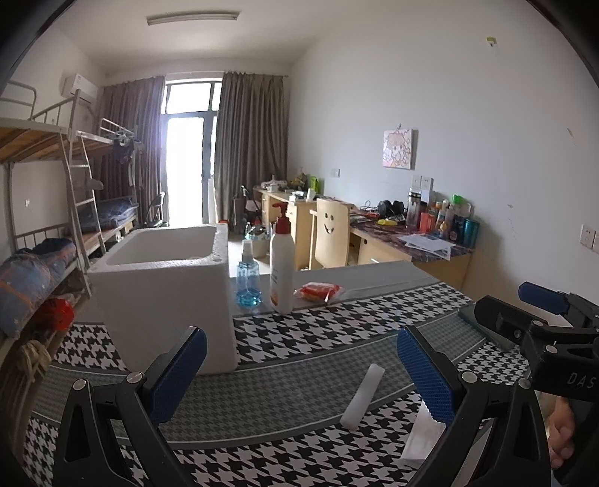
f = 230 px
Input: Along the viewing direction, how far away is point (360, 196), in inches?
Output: Roughly 76.1 inches.
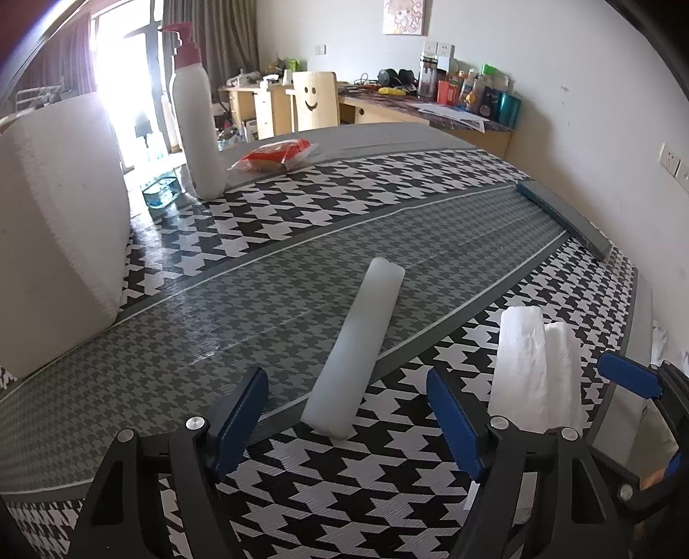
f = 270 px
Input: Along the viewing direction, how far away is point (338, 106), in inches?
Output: Roughly 30.6 inches.
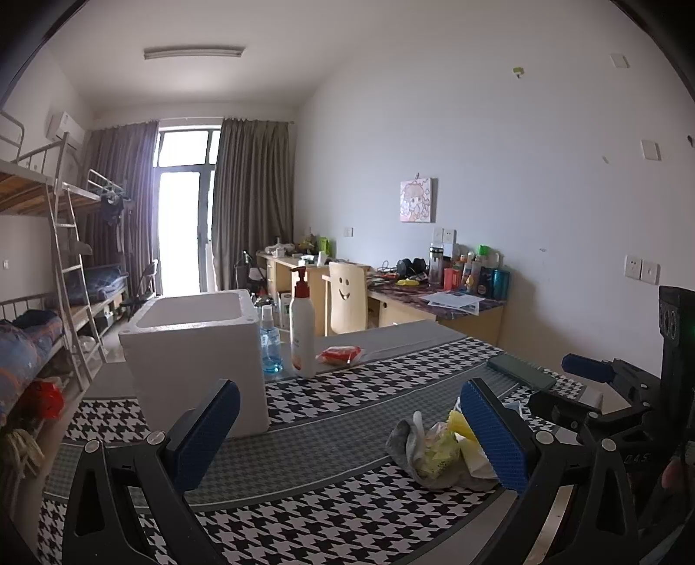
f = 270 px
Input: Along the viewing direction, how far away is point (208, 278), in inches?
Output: Roughly 137.1 inches.
